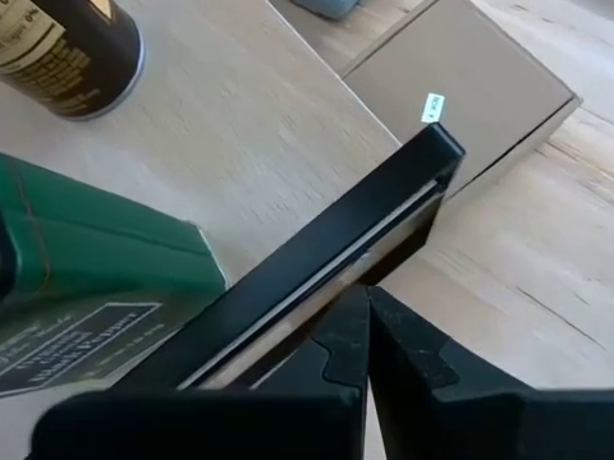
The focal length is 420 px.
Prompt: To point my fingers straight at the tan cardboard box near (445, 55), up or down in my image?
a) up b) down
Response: a

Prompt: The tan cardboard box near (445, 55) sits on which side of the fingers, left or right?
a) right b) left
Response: a

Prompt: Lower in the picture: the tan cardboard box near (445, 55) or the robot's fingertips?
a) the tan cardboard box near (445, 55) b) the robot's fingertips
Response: b

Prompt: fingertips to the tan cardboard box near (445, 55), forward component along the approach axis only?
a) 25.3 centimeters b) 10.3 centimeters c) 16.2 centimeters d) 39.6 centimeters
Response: c

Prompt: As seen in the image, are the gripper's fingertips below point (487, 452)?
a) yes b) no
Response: b

